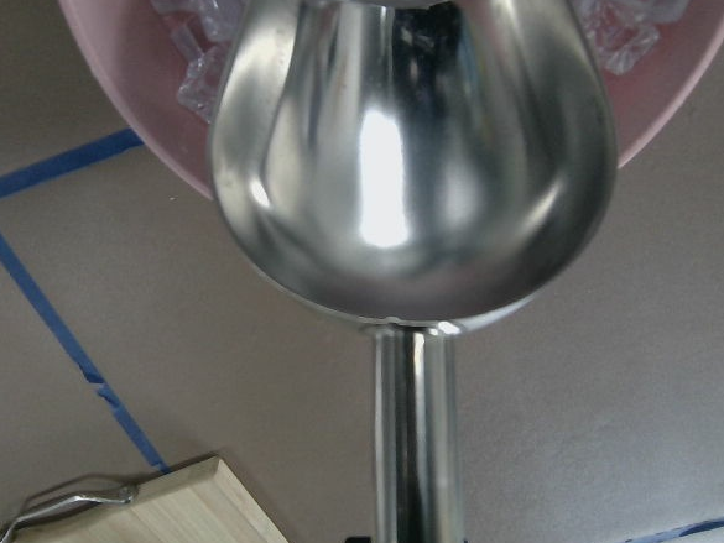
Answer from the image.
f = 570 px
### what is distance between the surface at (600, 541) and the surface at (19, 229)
17 inches

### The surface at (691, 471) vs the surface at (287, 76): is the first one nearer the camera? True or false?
false

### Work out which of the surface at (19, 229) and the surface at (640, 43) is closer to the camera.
the surface at (640, 43)

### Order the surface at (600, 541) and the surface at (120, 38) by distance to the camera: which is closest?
the surface at (120, 38)

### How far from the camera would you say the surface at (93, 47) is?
7 inches

